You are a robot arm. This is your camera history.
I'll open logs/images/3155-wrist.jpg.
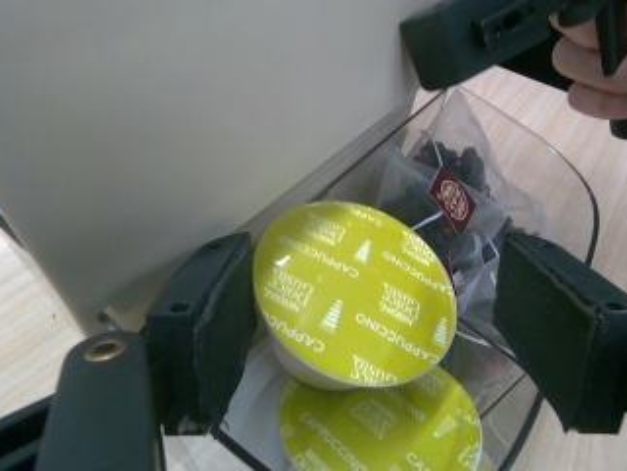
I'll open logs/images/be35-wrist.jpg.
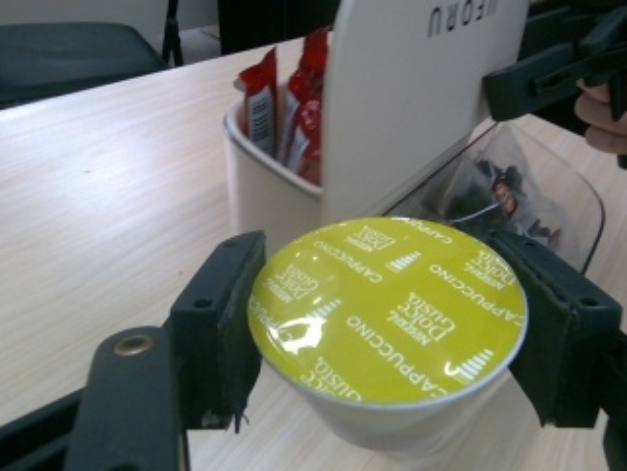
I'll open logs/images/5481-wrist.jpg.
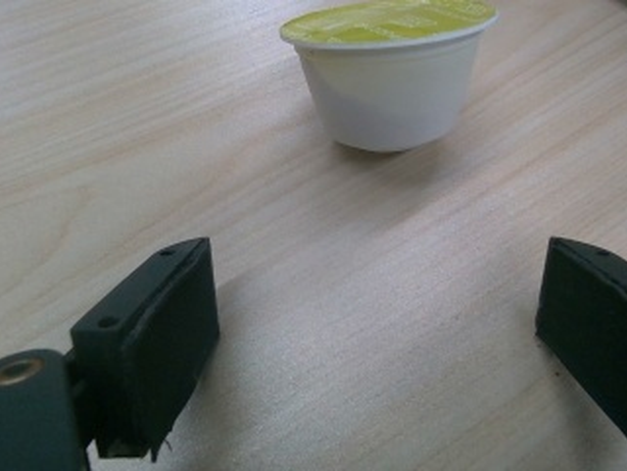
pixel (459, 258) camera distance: 4.4 in
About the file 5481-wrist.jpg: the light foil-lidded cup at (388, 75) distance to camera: 3.9 in
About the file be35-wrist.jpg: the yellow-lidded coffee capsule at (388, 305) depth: 2.8 in
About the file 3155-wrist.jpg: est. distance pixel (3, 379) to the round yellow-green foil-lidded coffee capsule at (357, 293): 7.9 in
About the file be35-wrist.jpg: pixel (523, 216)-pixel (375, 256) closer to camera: pixel (375, 256)
